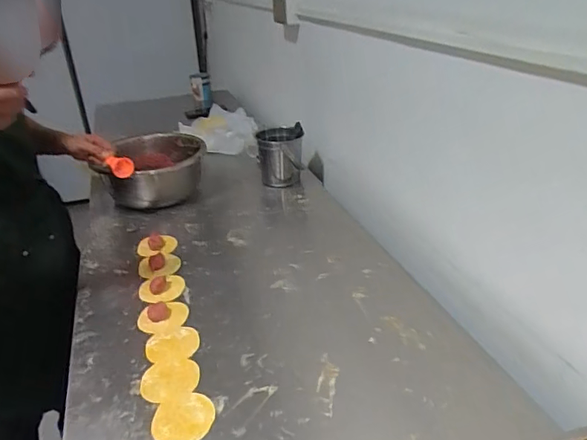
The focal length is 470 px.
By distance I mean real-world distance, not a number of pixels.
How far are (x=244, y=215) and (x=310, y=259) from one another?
8.88 inches

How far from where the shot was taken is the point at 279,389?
25.80 inches

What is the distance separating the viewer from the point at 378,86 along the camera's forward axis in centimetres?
112.3

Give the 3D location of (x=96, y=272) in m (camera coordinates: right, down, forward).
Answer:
(-0.397, 0.105, 0.947)

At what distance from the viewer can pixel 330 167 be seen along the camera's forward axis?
120.9 cm

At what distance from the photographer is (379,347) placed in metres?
0.724

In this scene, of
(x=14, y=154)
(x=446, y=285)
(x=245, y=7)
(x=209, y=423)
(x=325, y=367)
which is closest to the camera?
(x=209, y=423)

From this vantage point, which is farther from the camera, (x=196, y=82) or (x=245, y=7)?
(x=196, y=82)

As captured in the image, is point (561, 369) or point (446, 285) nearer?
point (561, 369)

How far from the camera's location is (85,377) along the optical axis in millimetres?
690

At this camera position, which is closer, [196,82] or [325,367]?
[325,367]

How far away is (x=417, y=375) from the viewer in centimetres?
67.2

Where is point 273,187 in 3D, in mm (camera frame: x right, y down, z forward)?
(-51, -83, 1215)

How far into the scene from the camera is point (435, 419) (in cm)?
61.0

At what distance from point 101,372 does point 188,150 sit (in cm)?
71.3

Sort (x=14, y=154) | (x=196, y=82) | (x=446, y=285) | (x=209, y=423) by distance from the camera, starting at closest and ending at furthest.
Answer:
1. (x=209, y=423)
2. (x=14, y=154)
3. (x=446, y=285)
4. (x=196, y=82)

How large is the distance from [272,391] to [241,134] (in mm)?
923

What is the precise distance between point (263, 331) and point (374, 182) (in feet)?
1.794

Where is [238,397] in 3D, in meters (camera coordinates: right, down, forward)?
(-0.076, 0.245, 0.651)

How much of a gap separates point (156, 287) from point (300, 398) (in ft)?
1.178

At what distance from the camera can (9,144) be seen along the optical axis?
915 millimetres

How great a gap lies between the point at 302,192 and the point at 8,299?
68.1 centimetres

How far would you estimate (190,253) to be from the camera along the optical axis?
0.962 metres
